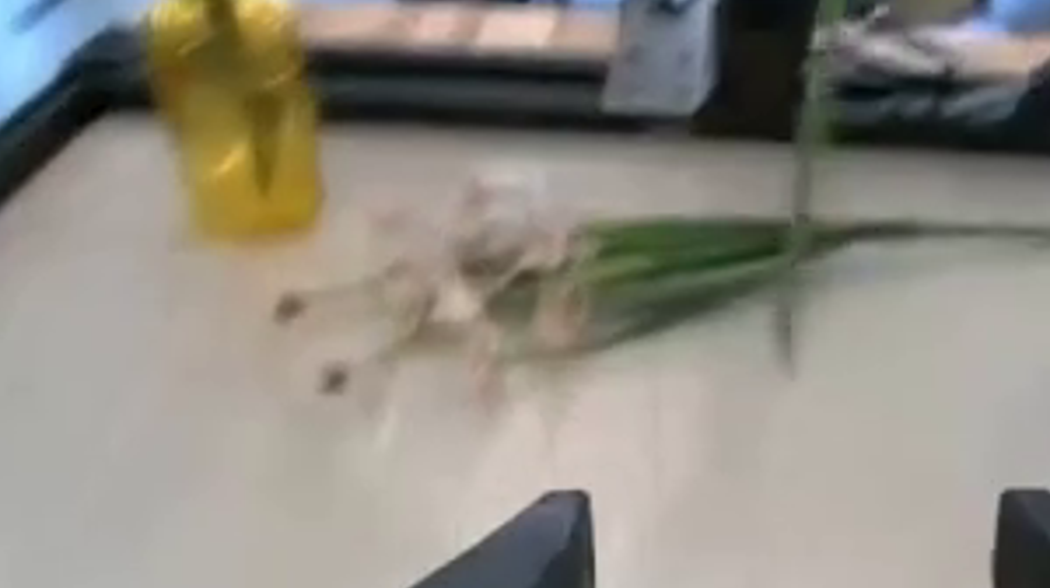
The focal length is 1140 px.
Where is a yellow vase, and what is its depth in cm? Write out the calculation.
Pixel: (232, 92)
Endpoints: (158, 102), (302, 72)
Size in pixels = √((302 − 158)² + (102 − 72)²) = 147 px
True size ≈ 6.4 cm
Distance = focal length × true size ÷ size in pixels = 1140 × 6.4 ÷ 147 = 49.6 cm
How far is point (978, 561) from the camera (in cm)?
37.3
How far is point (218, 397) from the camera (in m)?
0.42
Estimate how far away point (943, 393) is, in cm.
44.7
